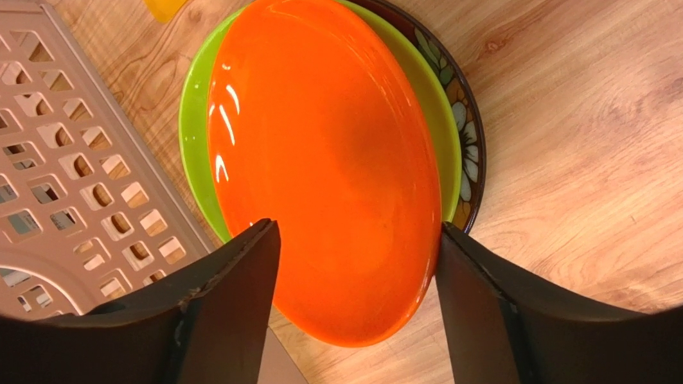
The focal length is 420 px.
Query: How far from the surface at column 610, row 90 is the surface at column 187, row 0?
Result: about 214 mm
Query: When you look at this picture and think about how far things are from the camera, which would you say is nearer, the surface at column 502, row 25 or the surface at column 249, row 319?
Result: the surface at column 249, row 319
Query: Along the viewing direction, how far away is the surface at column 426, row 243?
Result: about 133 mm
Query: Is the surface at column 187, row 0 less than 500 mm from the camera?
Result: yes
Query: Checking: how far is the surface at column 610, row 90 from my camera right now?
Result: about 162 mm
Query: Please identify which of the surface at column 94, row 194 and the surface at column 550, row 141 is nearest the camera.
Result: the surface at column 550, row 141
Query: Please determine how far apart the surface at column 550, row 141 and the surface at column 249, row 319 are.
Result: about 144 mm
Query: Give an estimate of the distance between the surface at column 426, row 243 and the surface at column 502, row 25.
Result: about 103 mm
